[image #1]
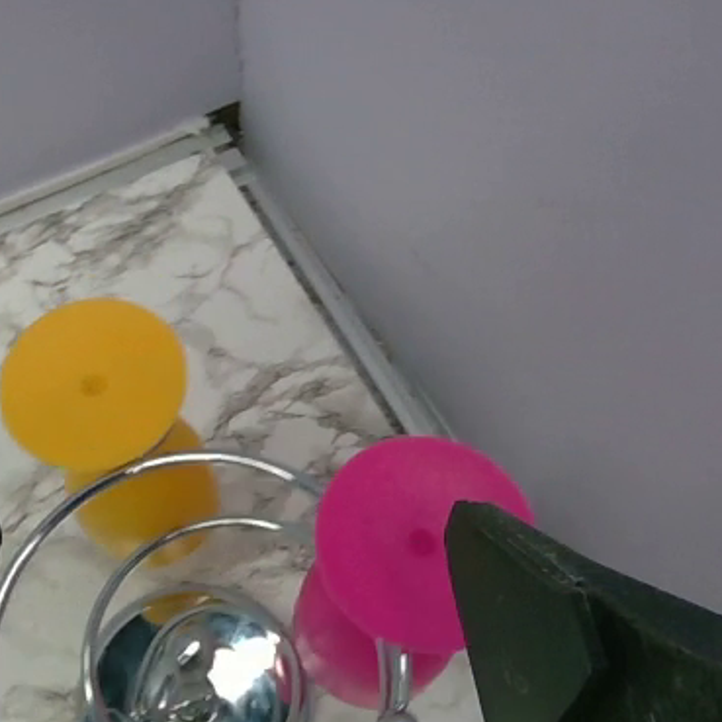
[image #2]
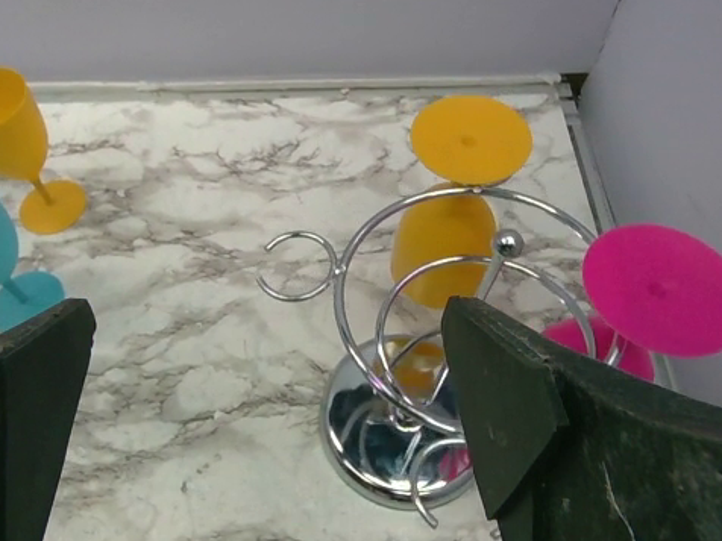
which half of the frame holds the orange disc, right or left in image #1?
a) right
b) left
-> b
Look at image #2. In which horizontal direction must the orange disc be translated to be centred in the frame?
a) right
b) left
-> b
